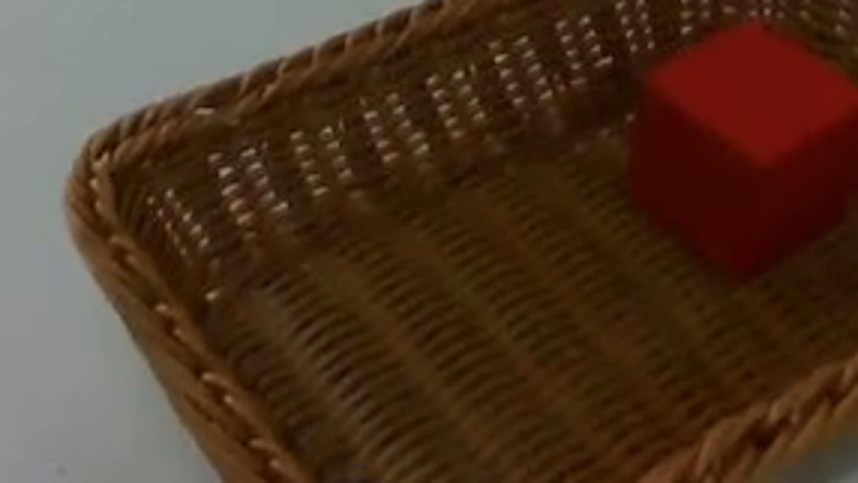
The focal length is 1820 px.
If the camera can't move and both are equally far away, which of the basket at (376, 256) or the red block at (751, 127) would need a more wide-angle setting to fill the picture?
the basket

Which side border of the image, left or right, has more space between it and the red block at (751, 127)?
left

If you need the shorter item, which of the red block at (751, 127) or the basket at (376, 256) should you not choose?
the basket

